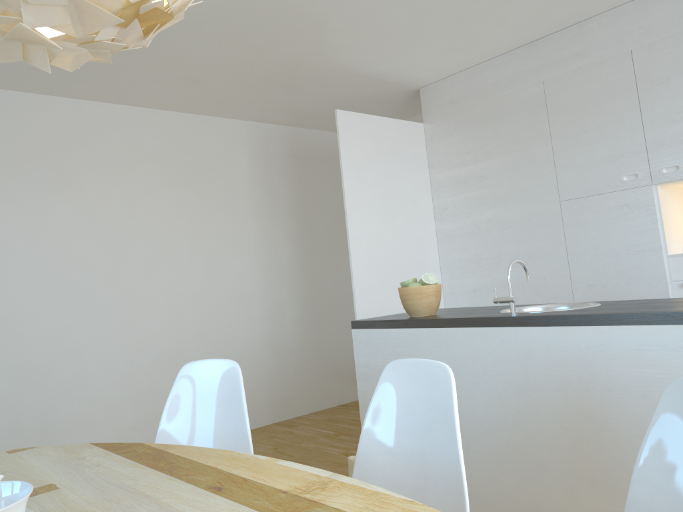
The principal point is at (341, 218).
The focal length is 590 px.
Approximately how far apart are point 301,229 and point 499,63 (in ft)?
7.75

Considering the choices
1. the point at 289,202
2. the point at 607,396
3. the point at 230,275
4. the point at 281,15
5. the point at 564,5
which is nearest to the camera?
the point at 607,396

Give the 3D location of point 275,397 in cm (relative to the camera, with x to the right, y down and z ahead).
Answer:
(-58, 157, 517)

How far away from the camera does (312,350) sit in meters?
5.51

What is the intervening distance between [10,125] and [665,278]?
4388 millimetres

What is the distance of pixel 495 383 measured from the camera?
230cm

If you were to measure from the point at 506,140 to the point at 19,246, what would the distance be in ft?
11.5

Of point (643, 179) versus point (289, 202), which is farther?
point (289, 202)

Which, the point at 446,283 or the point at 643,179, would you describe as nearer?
the point at 643,179

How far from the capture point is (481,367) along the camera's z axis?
7.70ft

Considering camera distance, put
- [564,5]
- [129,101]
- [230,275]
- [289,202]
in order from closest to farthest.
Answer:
1. [564,5]
2. [129,101]
3. [230,275]
4. [289,202]

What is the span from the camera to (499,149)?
4376 millimetres

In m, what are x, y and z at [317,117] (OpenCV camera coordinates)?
(-0.22, -0.95, 5.52)

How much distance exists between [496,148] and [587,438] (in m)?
2.71

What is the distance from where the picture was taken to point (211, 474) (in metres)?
1.37

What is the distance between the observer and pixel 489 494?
91.3 inches

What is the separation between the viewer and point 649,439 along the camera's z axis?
45.3 inches

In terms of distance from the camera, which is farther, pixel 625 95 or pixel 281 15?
pixel 625 95

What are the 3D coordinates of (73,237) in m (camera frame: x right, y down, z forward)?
(-1.94, 0.13, 4.26)

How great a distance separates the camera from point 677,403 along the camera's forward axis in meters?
1.13

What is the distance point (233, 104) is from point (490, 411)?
135 inches

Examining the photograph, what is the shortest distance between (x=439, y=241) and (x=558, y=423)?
108 inches

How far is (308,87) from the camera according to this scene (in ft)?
15.3
